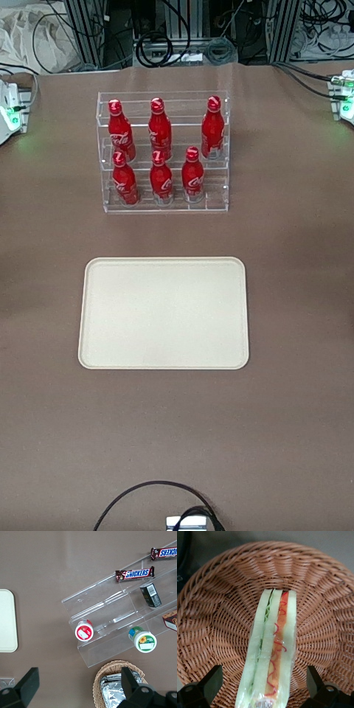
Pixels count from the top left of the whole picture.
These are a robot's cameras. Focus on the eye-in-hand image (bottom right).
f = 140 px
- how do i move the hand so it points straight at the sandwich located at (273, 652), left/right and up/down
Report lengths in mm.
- Move the gripper 9 millimeters right and 20 millimeters up.
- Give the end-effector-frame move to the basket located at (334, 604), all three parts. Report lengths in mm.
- 102 millimeters right, 67 millimeters up and 68 millimeters forward from the fingertips.
